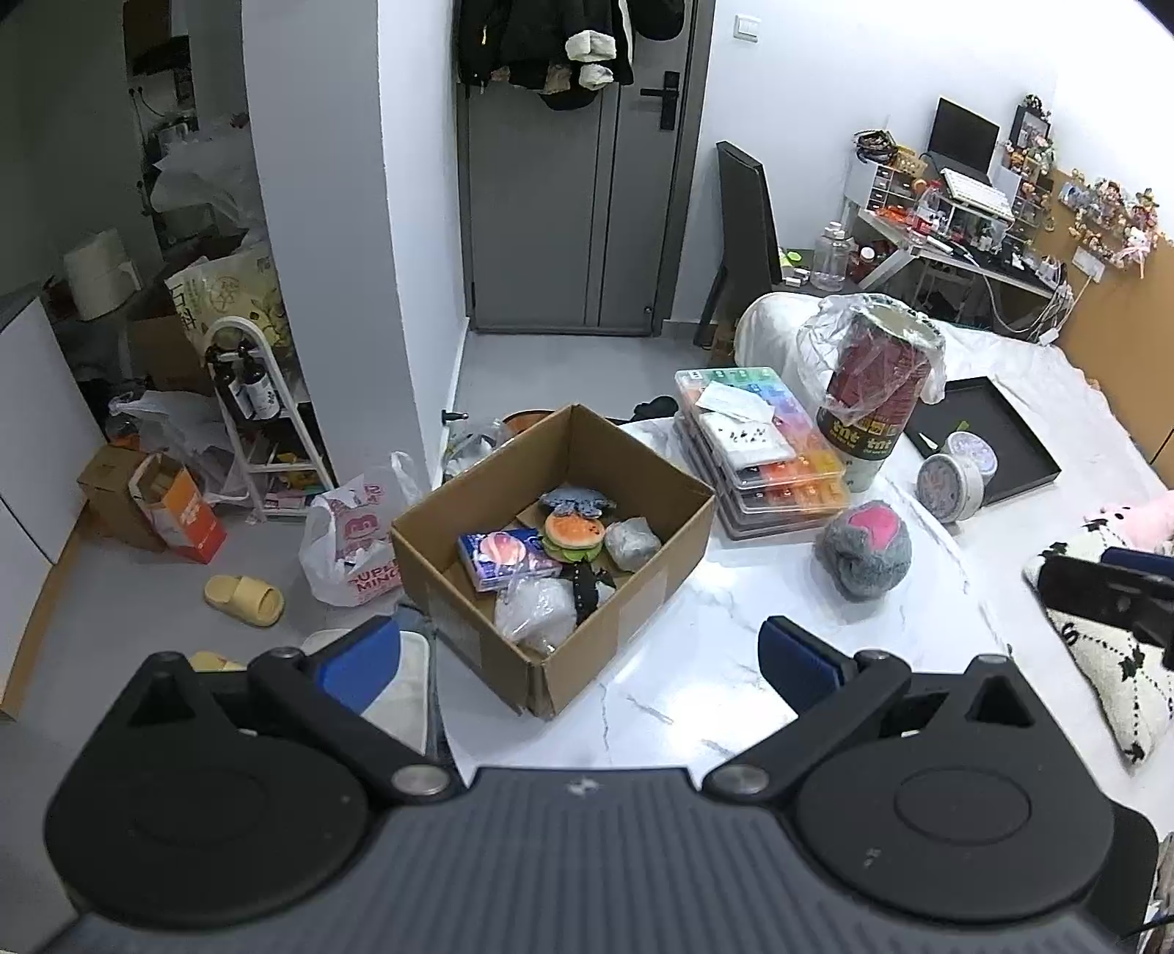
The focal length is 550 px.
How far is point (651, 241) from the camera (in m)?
1.82
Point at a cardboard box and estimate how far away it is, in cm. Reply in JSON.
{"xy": [572, 445], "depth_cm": 50.8}
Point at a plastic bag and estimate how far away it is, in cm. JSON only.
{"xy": [348, 558], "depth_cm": 105.4}
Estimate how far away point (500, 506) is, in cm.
47.4
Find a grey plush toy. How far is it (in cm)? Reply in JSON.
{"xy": [866, 548], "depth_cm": 43.4}
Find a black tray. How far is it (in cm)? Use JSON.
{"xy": [972, 402], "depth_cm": 113.8}
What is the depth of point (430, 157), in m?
1.13
